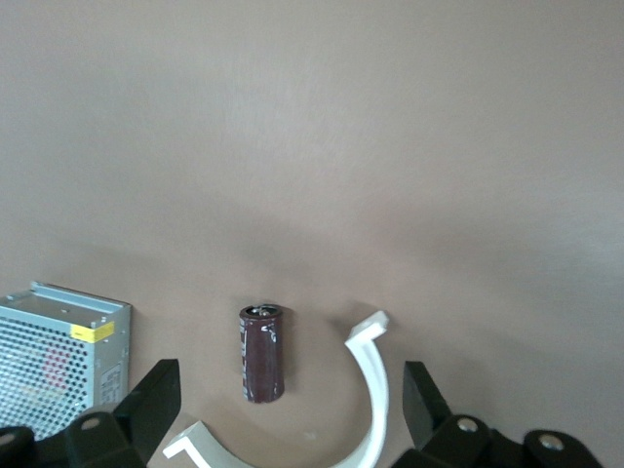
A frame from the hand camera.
Looking at the gripper, is the metal power supply seen at x=63, y=336 off to its left or its right?
Answer: left
Are the gripper fingertips closer than 230 millimeters to the short brown capacitor seen at x=260, y=321?
Answer: yes
Report the distance the metal power supply seen at x=63, y=336 lies ahead of the fingertips along the gripper's heading.
Answer: 107 millimeters
